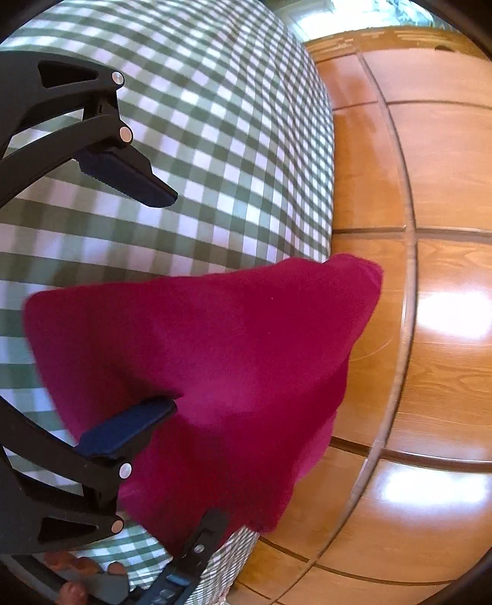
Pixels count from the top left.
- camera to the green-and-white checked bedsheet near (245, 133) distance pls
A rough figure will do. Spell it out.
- Seven inches
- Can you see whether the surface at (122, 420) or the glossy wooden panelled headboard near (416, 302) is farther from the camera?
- The glossy wooden panelled headboard near (416, 302)
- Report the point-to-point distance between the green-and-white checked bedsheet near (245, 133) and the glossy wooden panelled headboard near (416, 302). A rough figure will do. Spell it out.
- Fourteen inches
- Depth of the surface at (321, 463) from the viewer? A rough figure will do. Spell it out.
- Fourteen inches
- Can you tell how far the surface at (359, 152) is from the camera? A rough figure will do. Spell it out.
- Fifteen inches
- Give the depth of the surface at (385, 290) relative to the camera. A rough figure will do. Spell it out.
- Thirteen inches
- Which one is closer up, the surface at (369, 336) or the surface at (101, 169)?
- The surface at (101, 169)
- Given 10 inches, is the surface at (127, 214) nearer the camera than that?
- Yes
